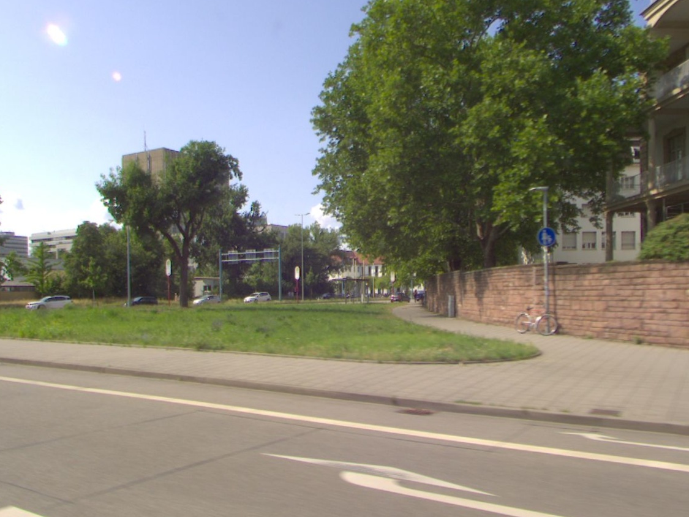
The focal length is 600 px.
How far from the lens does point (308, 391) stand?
1002 cm

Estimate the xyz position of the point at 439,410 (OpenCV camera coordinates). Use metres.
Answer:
(1.40, 2.16, 8.76)

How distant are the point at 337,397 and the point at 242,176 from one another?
32.7 meters

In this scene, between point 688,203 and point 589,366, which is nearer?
point 589,366

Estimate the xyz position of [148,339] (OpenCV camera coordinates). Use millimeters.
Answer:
(-5733, 2257, 17347)

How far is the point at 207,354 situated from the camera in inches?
581

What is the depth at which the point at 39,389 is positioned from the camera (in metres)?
10.4

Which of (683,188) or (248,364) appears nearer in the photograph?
(248,364)

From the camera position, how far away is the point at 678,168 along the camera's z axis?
34777mm

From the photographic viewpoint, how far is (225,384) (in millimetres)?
10970

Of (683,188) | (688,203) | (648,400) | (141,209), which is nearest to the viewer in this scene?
(648,400)

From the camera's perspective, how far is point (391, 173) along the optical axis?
2661 cm

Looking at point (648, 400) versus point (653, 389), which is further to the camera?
point (653, 389)

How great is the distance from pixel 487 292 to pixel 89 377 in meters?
17.7

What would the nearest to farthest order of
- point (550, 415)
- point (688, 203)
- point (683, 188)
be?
1. point (550, 415)
2. point (683, 188)
3. point (688, 203)

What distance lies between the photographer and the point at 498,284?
2417 centimetres

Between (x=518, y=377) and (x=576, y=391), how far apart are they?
1.49 metres

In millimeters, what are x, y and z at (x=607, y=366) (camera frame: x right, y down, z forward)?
(5439, 2141, 12443)

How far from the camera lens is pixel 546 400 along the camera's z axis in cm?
896

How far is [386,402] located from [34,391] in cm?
612

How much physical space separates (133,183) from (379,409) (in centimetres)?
3386

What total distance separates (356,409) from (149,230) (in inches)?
1274

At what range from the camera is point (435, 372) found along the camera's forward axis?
11572 mm
